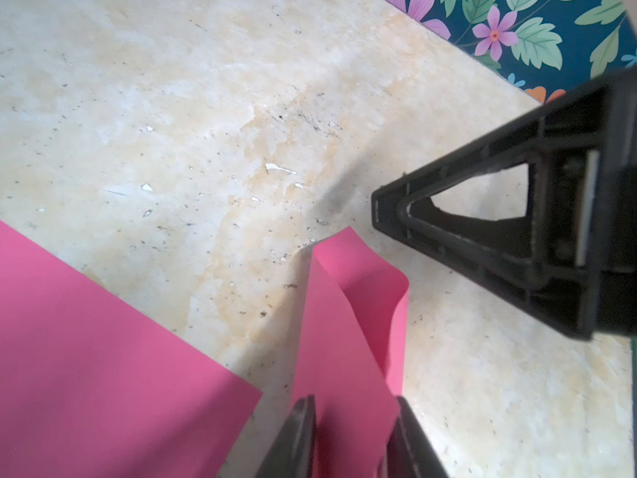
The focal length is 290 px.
in-plane offset from the gripper's centerline to the pink paper at (96, 411) ... 9.9 cm left and 1.5 cm down
